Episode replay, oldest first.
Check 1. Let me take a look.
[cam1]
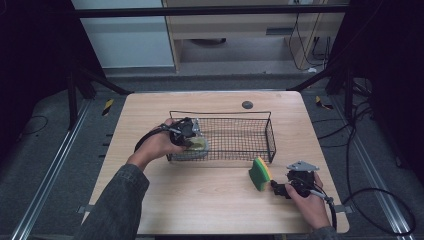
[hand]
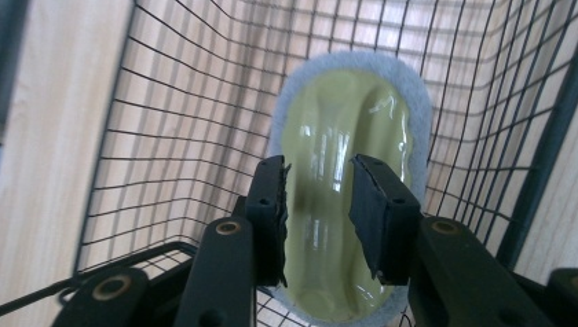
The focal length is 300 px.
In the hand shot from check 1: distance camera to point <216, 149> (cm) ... 19.3
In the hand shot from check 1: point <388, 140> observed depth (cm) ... 11.7
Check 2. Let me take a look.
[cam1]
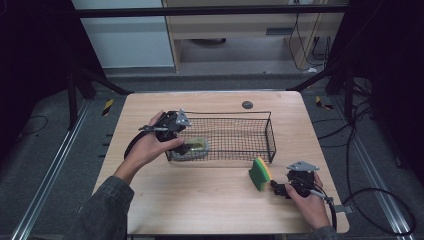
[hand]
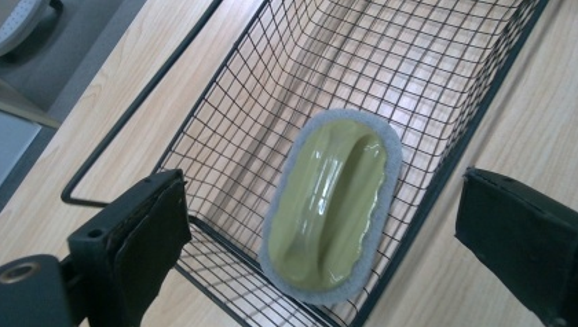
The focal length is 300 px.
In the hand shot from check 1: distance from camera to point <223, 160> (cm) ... 19.2
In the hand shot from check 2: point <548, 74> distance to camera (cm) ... 20.6
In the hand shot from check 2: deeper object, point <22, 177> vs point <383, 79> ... point <22, 177>
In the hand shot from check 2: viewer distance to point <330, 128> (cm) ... 20.2
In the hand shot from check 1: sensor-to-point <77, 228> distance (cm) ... 24.4
